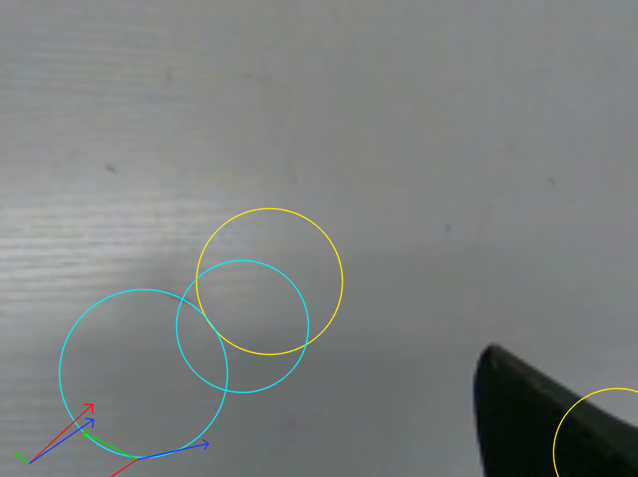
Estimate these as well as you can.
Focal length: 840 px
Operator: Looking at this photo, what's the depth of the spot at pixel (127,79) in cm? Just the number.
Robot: 33.3
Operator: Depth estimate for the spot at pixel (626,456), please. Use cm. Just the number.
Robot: 9.5
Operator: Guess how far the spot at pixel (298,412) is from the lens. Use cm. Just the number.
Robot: 33.9
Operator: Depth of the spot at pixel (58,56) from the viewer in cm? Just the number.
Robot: 32.9
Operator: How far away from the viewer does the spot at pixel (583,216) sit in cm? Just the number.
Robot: 36.8
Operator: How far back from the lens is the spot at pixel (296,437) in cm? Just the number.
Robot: 33.9
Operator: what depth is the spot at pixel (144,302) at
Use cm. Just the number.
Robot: 33.0
